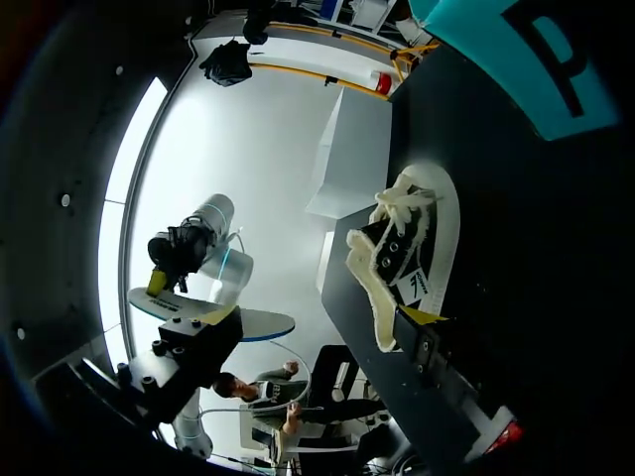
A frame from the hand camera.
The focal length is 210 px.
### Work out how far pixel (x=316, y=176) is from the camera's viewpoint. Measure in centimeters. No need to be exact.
Close to 80 centimeters.

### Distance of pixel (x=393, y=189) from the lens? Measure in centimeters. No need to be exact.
Somewhere near 24 centimeters.

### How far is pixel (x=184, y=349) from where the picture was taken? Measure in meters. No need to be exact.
0.06 meters from the camera.

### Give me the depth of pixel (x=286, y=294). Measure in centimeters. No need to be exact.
Pixel (x=286, y=294) sits about 165 centimeters away.

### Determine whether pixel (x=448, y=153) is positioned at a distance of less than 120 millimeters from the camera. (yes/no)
No

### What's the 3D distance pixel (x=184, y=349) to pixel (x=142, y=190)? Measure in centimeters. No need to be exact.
~215 centimeters

